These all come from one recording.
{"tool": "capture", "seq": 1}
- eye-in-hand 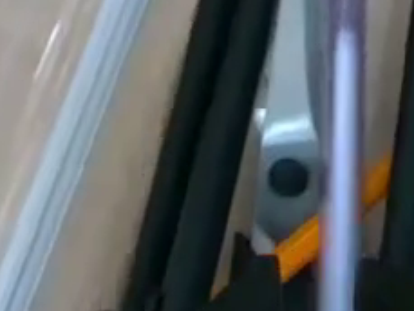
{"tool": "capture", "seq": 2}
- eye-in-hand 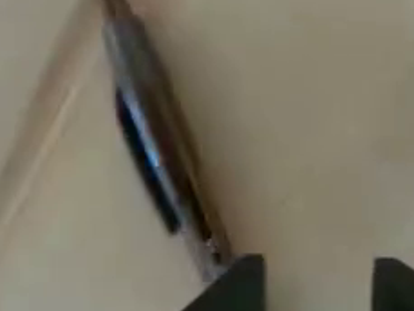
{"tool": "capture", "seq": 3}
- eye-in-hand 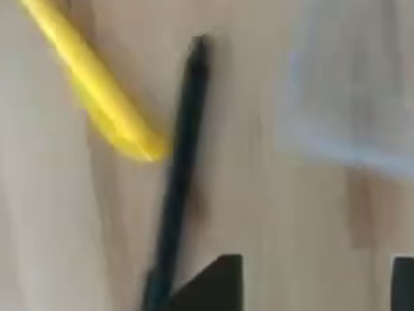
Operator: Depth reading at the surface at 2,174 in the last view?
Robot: roughly 0.282 meters
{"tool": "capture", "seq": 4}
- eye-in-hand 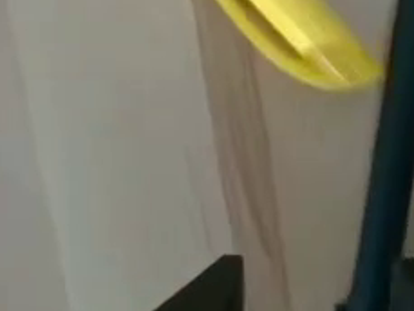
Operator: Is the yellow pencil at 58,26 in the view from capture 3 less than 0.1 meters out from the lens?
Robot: no
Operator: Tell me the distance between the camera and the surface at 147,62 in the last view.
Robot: roughly 0.144 meters
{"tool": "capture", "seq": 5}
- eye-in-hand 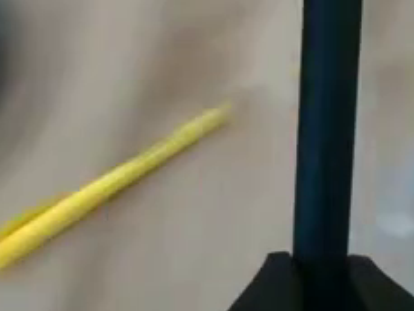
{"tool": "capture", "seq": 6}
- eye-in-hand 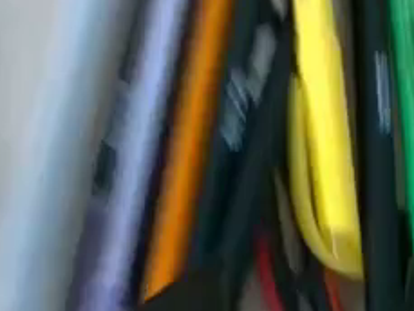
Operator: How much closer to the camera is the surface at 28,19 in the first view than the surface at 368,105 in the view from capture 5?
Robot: 0.140 meters
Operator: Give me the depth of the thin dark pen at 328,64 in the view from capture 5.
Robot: roughly 0.092 meters
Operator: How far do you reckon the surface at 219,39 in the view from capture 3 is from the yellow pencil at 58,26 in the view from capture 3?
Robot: roughly 0.069 meters
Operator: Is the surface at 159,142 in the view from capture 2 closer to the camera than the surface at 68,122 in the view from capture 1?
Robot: yes
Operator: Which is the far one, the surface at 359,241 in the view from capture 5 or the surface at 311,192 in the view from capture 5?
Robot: the surface at 359,241 in the view from capture 5
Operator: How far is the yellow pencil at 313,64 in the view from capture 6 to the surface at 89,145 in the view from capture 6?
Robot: roughly 0.066 meters
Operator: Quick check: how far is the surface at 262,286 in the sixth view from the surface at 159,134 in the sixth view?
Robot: roughly 0.050 meters
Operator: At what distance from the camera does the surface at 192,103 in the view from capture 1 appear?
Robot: roughly 0.152 meters
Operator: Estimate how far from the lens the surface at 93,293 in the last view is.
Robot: roughly 0.161 meters
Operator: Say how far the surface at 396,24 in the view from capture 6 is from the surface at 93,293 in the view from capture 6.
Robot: roughly 0.111 meters
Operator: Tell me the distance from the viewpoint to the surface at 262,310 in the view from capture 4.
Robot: roughly 0.143 meters
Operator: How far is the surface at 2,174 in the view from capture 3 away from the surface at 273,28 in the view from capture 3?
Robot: roughly 0.144 meters
